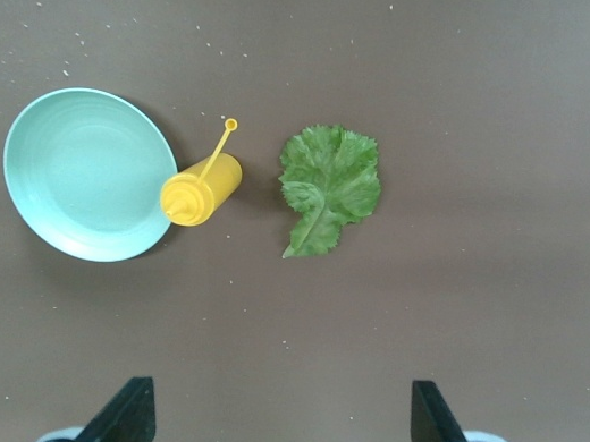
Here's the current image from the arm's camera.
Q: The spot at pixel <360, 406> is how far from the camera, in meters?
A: 0.600
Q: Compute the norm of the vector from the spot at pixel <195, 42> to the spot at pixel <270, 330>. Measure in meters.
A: 0.358
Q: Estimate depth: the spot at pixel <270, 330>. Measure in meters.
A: 0.575
